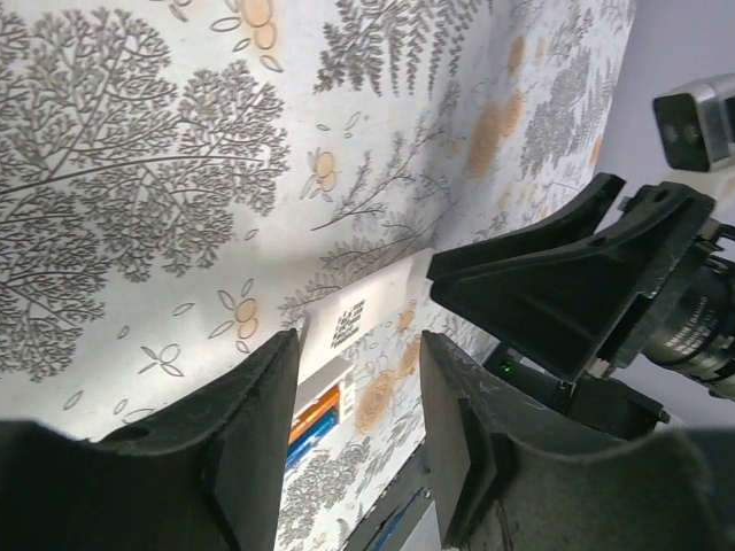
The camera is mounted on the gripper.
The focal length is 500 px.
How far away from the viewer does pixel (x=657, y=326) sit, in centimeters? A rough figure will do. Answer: 22 centimeters.
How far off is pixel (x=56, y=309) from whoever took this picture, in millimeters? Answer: 120 millimeters.
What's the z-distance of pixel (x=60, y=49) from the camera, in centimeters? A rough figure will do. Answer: 10 centimeters.
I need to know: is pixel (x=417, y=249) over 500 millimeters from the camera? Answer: No.
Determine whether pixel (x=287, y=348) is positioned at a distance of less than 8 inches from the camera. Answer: Yes.
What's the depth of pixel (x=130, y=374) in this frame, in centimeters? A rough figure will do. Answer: 14 centimeters.
